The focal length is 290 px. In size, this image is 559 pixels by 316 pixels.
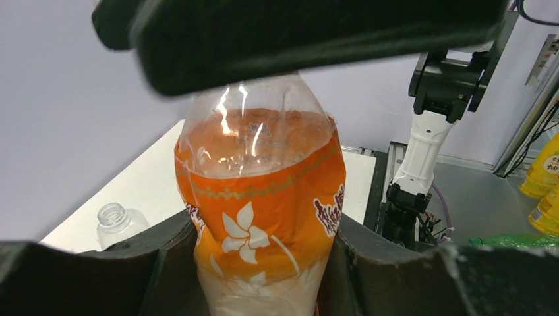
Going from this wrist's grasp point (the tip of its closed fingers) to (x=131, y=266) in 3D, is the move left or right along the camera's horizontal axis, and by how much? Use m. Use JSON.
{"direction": "left", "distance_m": 0.023}

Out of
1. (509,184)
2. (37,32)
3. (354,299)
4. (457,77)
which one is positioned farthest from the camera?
(509,184)

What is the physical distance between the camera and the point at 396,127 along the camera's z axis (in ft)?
2.809

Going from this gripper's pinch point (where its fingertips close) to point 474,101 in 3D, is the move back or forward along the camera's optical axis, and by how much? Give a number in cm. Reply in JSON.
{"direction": "forward", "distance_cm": 22.9}

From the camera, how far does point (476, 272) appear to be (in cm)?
3.2

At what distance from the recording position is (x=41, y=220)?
0.670 metres

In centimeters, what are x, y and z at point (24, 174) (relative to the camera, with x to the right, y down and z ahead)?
(-55.1, 2.7, 61.2)

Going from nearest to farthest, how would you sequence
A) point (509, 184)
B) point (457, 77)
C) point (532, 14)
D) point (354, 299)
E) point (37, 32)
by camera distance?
point (354, 299)
point (457, 77)
point (37, 32)
point (532, 14)
point (509, 184)

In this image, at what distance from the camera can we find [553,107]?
64.4 cm

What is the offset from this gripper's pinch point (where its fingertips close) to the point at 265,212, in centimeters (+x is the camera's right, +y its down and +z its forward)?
(0.2, -0.5, -8.1)

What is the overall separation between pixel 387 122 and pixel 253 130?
2.821 ft

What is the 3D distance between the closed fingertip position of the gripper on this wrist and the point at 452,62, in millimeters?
379

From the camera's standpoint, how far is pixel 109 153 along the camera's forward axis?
80.5 cm

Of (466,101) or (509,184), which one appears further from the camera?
(509,184)

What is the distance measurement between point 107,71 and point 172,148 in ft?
0.948

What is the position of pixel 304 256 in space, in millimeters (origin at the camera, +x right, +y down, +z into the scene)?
(7, 25, 75)

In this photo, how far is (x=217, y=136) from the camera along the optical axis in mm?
71

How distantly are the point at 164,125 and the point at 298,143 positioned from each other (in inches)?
39.78

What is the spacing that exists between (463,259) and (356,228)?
6.1 centimetres

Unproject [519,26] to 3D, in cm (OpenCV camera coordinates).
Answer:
(53.2, -29.7, 62.0)

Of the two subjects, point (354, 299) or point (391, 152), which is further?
point (391, 152)

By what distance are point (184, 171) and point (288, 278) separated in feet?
0.130

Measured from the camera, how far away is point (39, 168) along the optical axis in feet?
2.098

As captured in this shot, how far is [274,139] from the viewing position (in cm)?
7.0

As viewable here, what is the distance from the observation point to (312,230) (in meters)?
0.075

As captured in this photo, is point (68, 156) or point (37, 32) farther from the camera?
point (68, 156)

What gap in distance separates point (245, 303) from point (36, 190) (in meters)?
0.784
